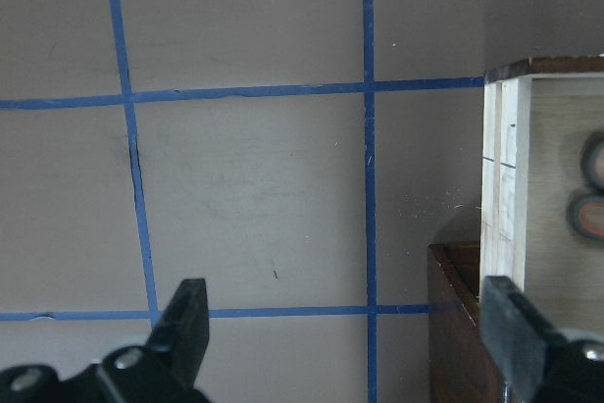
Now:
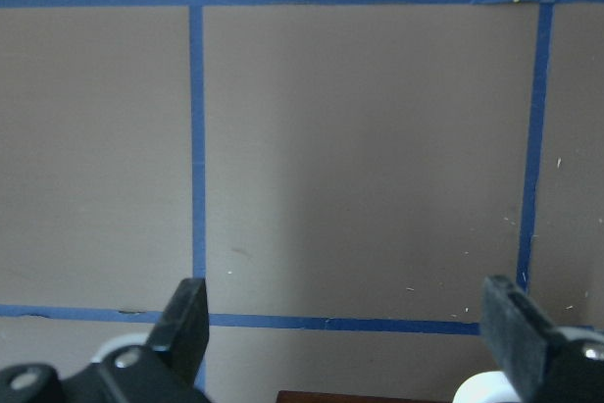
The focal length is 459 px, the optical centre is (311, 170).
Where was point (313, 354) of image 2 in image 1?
[459, 109]
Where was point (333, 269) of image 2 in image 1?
[476, 36]
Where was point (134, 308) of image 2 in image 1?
[315, 82]
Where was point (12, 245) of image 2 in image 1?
[212, 37]
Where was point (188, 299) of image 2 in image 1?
on the gripper
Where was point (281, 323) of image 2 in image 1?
[434, 84]
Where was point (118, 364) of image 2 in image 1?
on the gripper
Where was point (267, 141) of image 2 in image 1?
out of view
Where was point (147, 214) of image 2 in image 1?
[325, 1]
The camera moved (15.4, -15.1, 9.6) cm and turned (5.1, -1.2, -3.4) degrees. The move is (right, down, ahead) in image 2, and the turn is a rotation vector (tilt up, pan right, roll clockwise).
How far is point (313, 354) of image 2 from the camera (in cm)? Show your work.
Same point in image 1: (459, 109)
Lens distortion: small
Corrected for the turn = (459, 109) rotated by (-5.1, 1.2, 3.4) degrees = (471, 159)
Disparity in y = 159 - 354 = -195 px
Pixels from centre = 159 - 170 = -11 px
Depth = (focal length × move down - pixels from centre × move ahead) / disparity = (459 × (-15.1) - (-11) × 9.6) / (-195) = (-6930.9 - (-105.6)) / (-195) = -6825.3 / (-195) = 35.0 cm
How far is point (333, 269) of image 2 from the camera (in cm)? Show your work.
Same point in image 1: (476, 36)
Lens distortion: small
Corrected for the turn = (476, 36) rotated by (-5.1, 1.2, 3.4) degrees = (490, 89)
Disparity in y = 89 - 269 = -180 px
Pixels from centre = 89 - 170 = -81 px
Depth = (focal length × move down - pixels from centre × move ahead) / disparity = (459 × (-15.1) - (-81) × 9.6) / (-180) = (-6930.9 - (-777.6)) / (-180) = -6153.3 / (-180) = 34.2 cm
